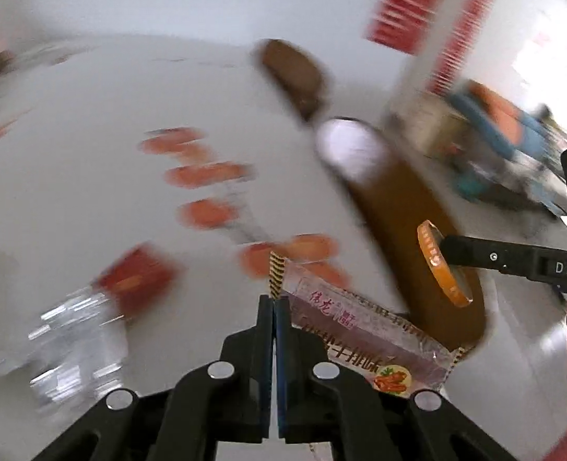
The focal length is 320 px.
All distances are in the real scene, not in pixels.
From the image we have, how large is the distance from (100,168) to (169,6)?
2.700 ft

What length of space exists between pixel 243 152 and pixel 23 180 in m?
0.342

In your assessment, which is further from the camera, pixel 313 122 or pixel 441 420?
pixel 313 122

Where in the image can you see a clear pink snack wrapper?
(357, 341)

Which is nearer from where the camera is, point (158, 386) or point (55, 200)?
point (158, 386)

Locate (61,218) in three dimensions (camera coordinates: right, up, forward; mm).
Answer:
(-258, 15, 312)

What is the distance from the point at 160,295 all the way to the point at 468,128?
2.946 meters

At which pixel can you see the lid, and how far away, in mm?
[443,270], 154 mm

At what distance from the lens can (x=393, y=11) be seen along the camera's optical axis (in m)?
1.031

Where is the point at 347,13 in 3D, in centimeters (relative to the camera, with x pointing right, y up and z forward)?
(25.1, 83.1, 101.9)

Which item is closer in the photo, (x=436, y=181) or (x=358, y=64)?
(x=358, y=64)

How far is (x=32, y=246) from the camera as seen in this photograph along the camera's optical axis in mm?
274

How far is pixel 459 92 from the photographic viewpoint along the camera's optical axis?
2.661m

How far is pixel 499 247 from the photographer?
0.561 feet

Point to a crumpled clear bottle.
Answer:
[75,351]

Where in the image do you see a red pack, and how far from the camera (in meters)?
[138, 281], 0.264 meters

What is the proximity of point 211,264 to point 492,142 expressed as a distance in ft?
8.856

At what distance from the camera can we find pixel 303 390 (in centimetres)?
7.4

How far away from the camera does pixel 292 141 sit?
0.584 meters

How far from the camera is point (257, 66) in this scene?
877 millimetres

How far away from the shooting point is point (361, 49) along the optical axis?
1144 millimetres
